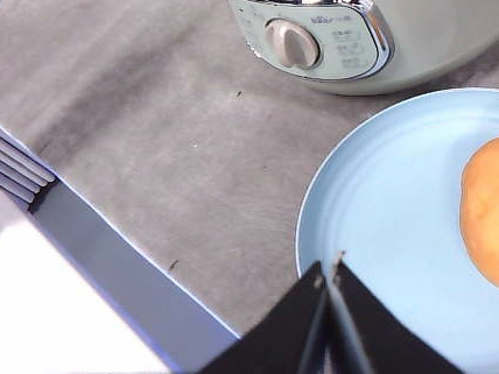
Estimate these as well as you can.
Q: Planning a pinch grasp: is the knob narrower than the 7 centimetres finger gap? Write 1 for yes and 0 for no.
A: 1
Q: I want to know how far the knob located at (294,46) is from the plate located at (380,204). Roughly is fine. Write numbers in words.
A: Twelve centimetres.
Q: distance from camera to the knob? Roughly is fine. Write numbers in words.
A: Thirty-five centimetres.
